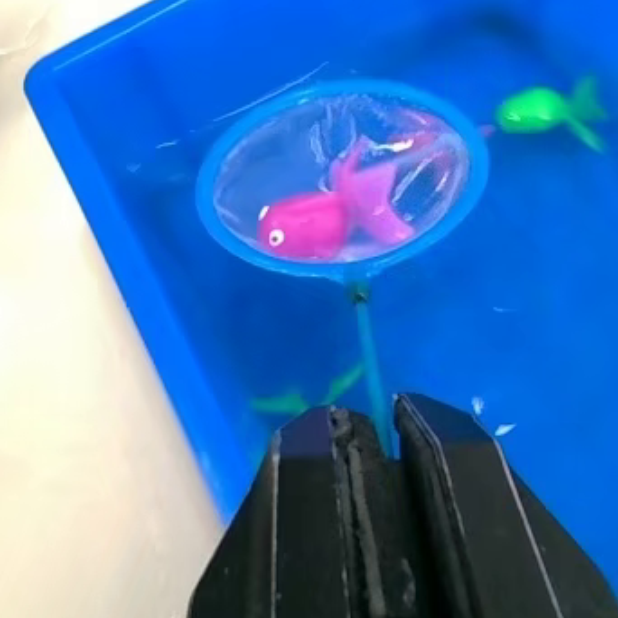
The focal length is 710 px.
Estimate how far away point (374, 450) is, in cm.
7.7
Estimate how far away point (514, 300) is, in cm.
22.2
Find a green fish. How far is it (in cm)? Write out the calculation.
Pixel: (535, 111)
Edge pixels: (512, 97), (606, 116)
Span in the image = √((606 − 512)² + (116 − 97)²) = 96 px
Physical span ≈ 3.3 cm
Distance = focal length × physical span ÷ span in the image = 710 × 3.3 ÷ 96 = 24.4 cm
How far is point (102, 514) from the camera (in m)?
0.240
